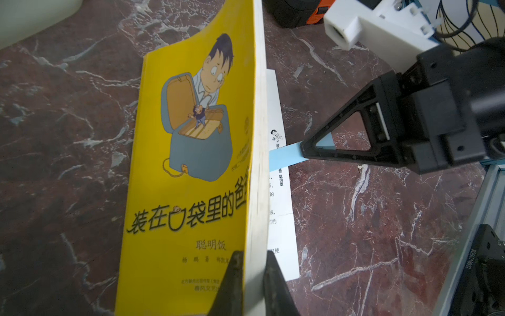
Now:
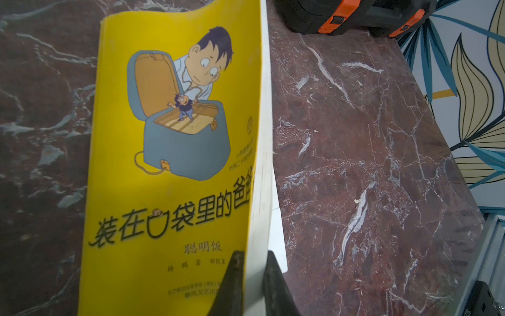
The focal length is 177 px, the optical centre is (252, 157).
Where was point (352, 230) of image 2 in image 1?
[358, 191]
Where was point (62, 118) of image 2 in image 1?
[120, 130]
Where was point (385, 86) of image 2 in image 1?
[374, 62]
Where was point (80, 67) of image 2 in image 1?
[124, 88]
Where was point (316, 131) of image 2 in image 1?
[316, 112]
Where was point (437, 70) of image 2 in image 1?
hidden
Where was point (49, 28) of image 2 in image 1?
[97, 63]
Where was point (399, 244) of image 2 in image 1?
[403, 199]
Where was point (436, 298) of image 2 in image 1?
[442, 242]
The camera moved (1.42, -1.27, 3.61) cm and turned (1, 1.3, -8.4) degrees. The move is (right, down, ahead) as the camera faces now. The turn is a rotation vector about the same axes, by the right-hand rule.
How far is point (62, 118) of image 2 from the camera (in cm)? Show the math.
In image 1: (120, 130)
Lens distortion: small
Without the rotation = (120, 130) rotated by (-1, -1.3, 8.4) degrees = (119, 113)
Disparity in x = 119 − 62 = 57 px
Pixels from centre = 119 − 252 = -133 px
Depth = (focal length × move right − pixels from centre × move ahead) ÷ disparity = (177 × 1.42 − (-133) × 3.61) ÷ 57 = (251.34 − (-480.13)) ÷ 57 = 731.47 ÷ 57 = 12.8 cm
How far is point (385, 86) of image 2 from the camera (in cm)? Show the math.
In image 1: (374, 62)
Lens distortion: small, but non-square pixels can throw off triangulation
Depth ≈ 34.4 cm
